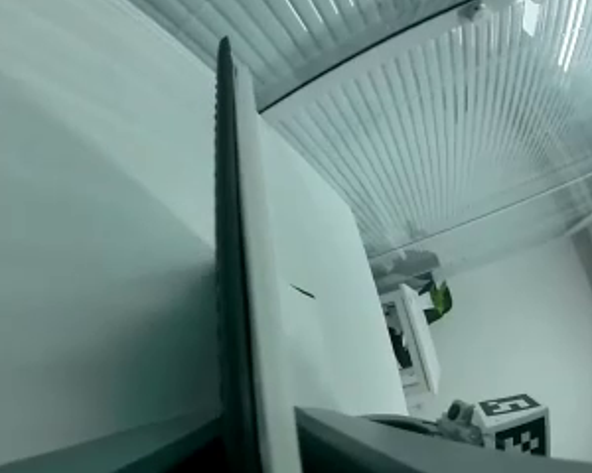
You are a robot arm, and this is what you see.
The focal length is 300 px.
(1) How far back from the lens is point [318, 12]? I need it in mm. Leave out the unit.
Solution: 339
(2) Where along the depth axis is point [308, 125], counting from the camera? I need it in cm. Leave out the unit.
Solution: 53.1
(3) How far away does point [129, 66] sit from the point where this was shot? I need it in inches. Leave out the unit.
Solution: 8.1
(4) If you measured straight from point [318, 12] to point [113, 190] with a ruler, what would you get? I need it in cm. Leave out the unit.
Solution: 34.4
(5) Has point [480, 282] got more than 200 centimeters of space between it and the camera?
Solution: yes
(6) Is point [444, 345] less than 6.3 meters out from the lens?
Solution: yes
